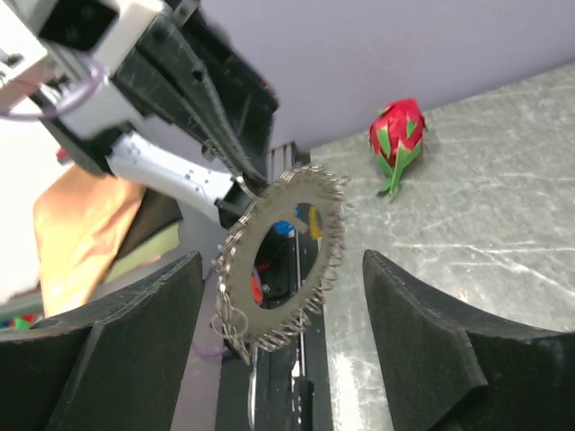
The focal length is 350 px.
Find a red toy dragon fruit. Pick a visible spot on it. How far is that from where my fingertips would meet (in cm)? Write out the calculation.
Where the fingertips would meet: at (281, 257), depth ≈ 14.9 cm
Red toy dragon fruit: at (395, 135), depth ≈ 58.7 cm
Ahead = object depth - fingertip depth = 58.7 - 14.9 = 43.8 cm
Right of the fingertips ≈ 17.4 cm
Down from the fingertips ≈ -14.9 cm
Total distance = sqrt(ahead^2 + right^2 + down^2) = sqrt(43.8^2 + 17.4^2 + (-14.9)^2) = 49.4 cm
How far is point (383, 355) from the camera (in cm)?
11.5
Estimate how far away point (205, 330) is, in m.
0.558
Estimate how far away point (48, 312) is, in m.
0.660
